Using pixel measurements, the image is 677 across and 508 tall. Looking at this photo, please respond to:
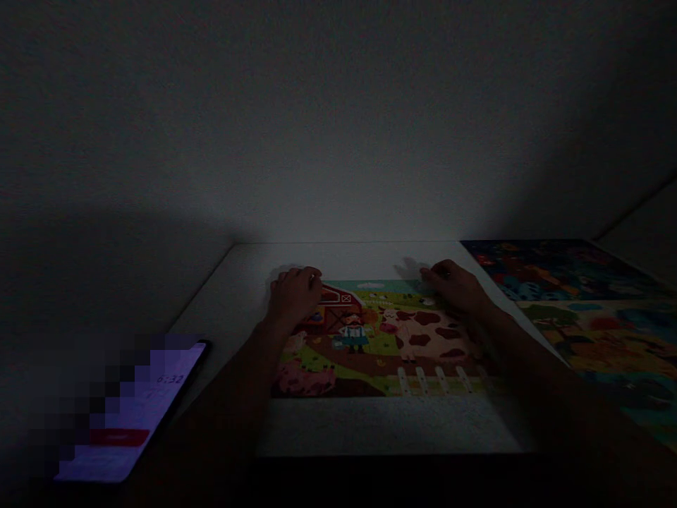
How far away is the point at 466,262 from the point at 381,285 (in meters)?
0.21

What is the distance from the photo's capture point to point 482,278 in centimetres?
42.7

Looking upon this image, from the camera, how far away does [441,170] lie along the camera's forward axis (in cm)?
53.1

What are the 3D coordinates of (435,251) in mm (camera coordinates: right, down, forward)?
(232, -6, 518)

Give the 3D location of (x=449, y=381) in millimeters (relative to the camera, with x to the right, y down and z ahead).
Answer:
(139, 211, 268)

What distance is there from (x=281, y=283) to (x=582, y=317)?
19.72 inches

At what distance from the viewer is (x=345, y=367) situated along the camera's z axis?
0.943 ft

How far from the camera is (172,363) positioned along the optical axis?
28.6 cm

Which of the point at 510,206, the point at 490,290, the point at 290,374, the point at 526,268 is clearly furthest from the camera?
the point at 510,206

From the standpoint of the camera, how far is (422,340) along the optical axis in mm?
316

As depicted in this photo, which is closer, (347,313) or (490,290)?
(347,313)

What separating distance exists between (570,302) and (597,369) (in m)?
0.15

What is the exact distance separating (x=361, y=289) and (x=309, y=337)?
0.463 feet

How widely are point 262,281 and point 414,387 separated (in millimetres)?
340

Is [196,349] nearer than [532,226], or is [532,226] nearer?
[196,349]

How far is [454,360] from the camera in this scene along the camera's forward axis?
11.41 inches

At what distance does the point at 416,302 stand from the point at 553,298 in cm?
25.1

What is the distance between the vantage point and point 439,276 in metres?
0.36

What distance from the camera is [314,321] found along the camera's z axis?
1.160ft

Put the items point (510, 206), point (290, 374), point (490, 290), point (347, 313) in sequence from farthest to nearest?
point (510, 206) → point (490, 290) → point (347, 313) → point (290, 374)

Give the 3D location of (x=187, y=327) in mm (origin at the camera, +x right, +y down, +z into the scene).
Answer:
(-241, 157, 359)

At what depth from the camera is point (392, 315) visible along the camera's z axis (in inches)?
13.97

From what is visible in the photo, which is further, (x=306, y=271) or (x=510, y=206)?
(x=510, y=206)
